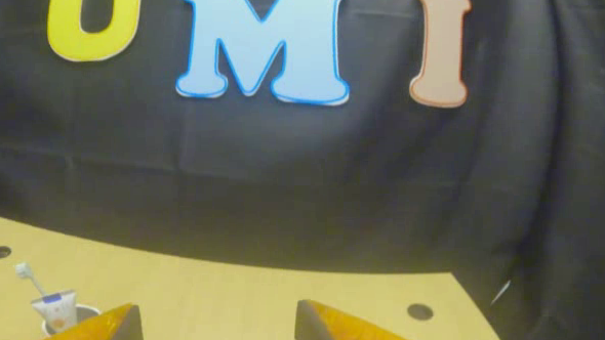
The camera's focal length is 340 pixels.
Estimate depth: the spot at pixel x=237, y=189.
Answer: From the lens, the spot at pixel x=237, y=189 is about 0.631 m away.
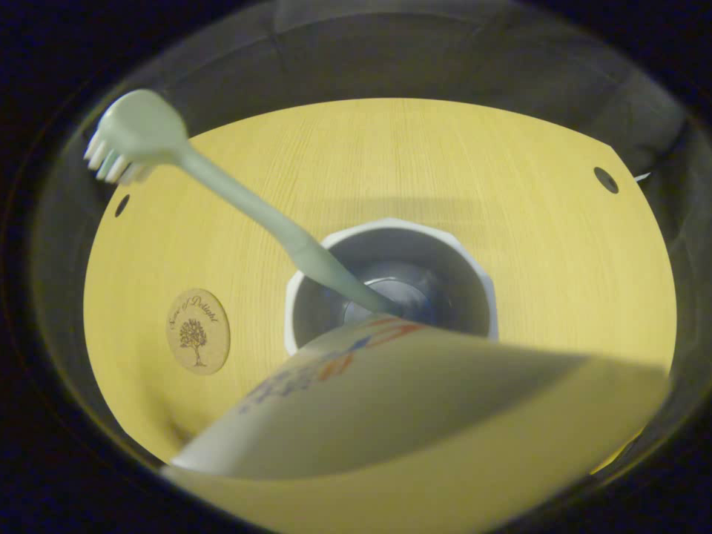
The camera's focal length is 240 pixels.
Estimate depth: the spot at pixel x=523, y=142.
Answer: From the lens, the spot at pixel x=523, y=142 is about 0.205 m away.
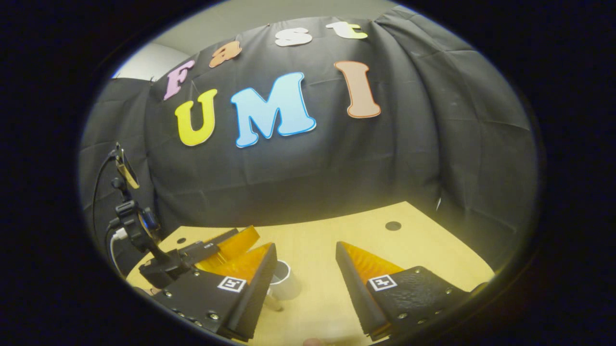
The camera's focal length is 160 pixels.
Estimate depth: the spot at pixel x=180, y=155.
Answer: From the lens, the spot at pixel x=180, y=155 is about 0.588 m away.
